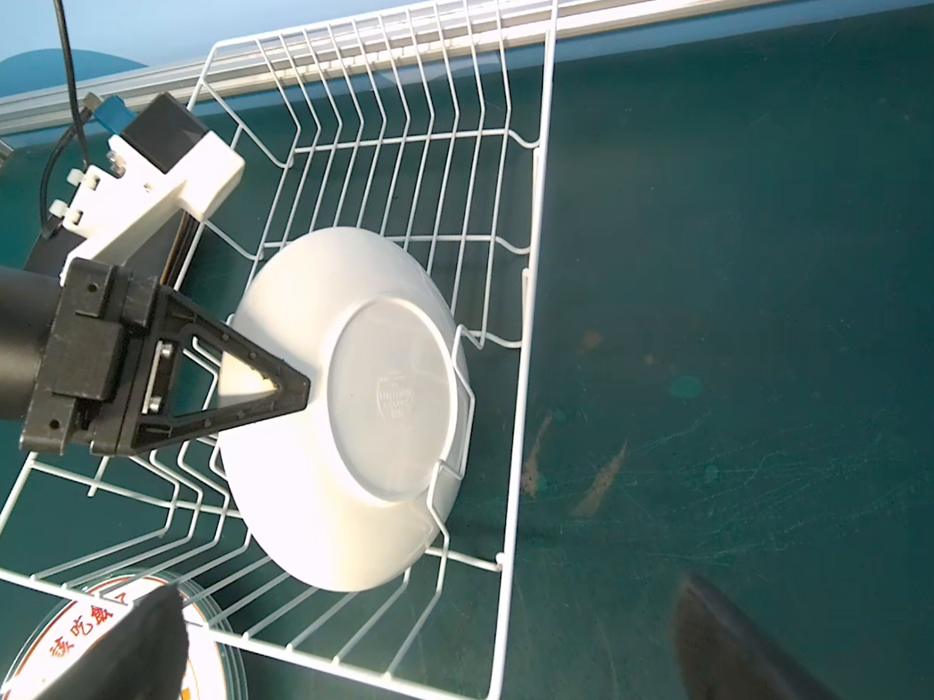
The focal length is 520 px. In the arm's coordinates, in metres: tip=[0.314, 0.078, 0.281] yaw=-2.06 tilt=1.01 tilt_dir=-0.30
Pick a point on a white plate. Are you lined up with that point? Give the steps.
White plate: at (355, 410)
Spot straight below the gripper: (544, 633)
Offset right in the picture ≈ -0.079 m
Offset up in the picture ≈ 0.097 m
Picture right, in the arm's axes = (cos(yaw), sin(yaw)) = (cos(-2.06), sin(-2.06)) = (-0.470, -0.883)
Picture up, in the arm's axes = (-sin(yaw), cos(yaw)) = (0.883, -0.470)
Move = offset right * picture right + offset up * picture up = -0.079 * (-0.470, -0.883) + 0.097 * (0.883, -0.470) = (0.123, 0.024) m
Target = tip + move = (0.314, 0.078) + (0.123, 0.024) = (0.437, 0.102) m
Distance to move = sqrt(0.123^2 + 0.024^2) = 0.125 m
Lined up (within 0.02 m)? 0.125 >= 0.02, so no
